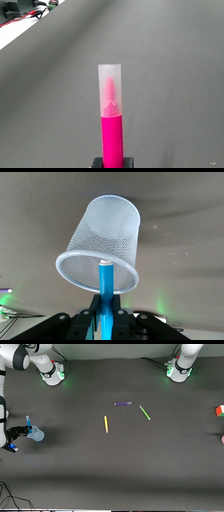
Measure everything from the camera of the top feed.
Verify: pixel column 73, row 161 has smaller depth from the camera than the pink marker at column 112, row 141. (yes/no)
No.

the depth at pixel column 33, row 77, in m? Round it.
0.48 metres.

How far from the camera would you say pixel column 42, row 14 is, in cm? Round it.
81 centimetres.

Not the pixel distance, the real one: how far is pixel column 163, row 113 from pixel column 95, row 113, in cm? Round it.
12 centimetres.

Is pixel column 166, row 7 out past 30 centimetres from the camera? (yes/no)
Yes.

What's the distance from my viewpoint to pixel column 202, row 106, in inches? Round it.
14 inches.

